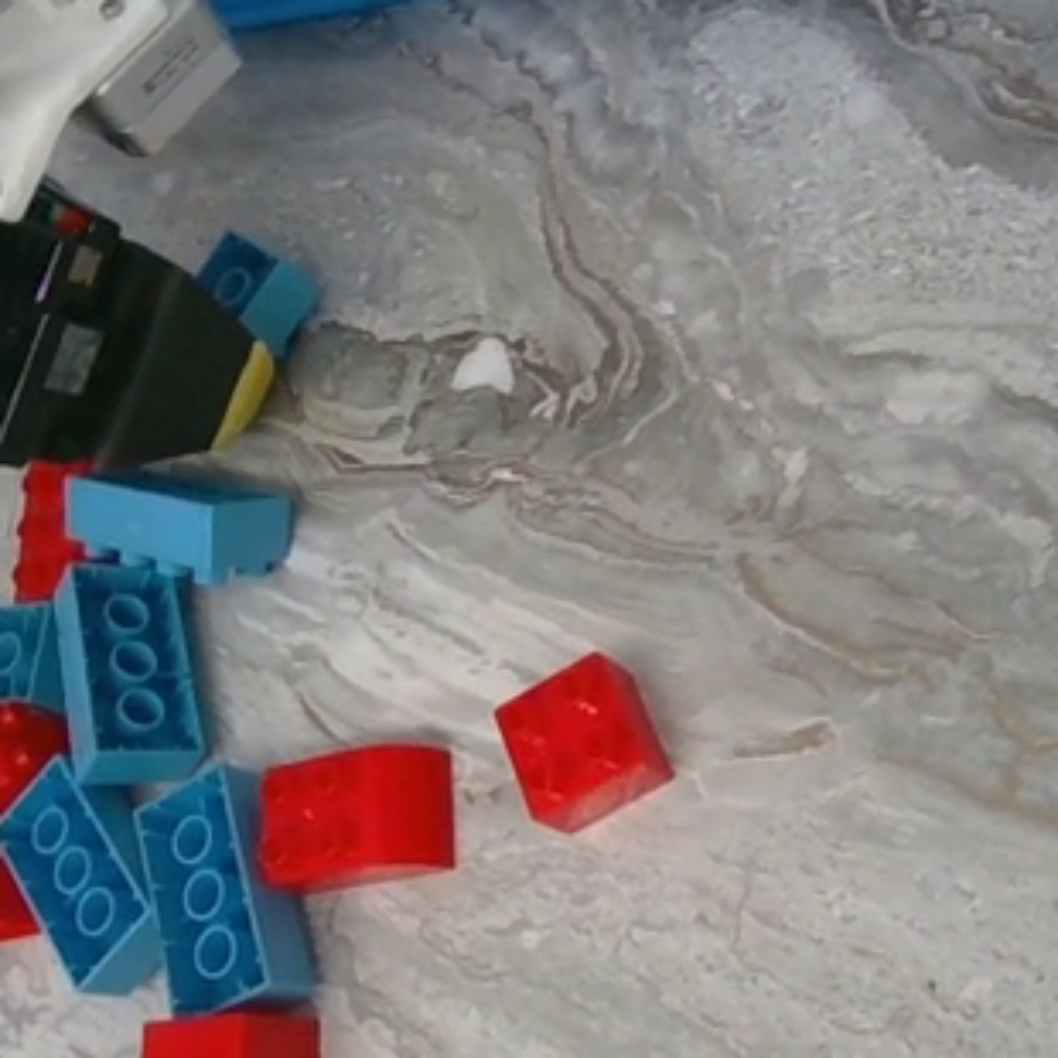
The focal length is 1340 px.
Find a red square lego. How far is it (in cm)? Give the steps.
Pixel: (356, 817)
Edge pixels: (259, 833), (451, 801)
Size in pixels = sqrt((451 - 259)**2 + (833 - 801)**2) = 195 px
Actual size ~ 5.1 cm
Distance = focal length * actual size / size in pixels = 1340 * 5.1 / 195 = 35.0 cm
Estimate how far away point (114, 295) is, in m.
0.35
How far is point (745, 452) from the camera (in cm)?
34.4
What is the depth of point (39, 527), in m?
0.42
